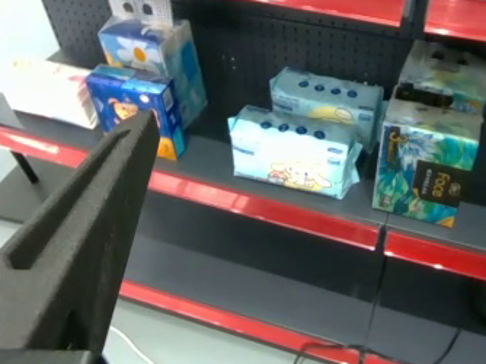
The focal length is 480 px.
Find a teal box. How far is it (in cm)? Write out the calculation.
Location: (297, 150)
Endpoints: (230, 137), (355, 165)
Apparent size = √((355 − 230)² + (165 − 137)²) = 128 px
True size ≈ 20.9 cm
Depth = focal length × true size ÷ apparent size = 480 × 20.9 ÷ 128 = 78.4 cm
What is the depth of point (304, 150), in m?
0.759
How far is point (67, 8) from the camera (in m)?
1.010
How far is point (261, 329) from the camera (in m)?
1.030
